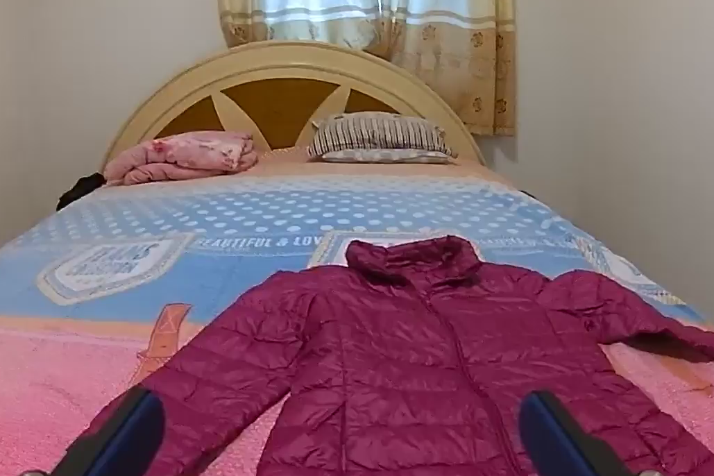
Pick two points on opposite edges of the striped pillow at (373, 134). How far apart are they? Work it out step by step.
Physical span: about 52.3 cm
Opposite edges: (315, 134), (443, 134)
Span in pixels = 443 - 315 = 128 px
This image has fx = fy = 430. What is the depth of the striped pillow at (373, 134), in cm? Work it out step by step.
Distance = focal length * physical span / span in pixels = 430 * 52.3 / 128 = 175.7 cm
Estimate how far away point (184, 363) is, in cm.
46.0
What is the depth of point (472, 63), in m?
1.771
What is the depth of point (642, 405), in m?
0.356
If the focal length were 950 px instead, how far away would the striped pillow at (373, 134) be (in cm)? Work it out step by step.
Distance = focal length * physical span / span in pixels = 950 * 52.3 / 128 = 388.2 cm
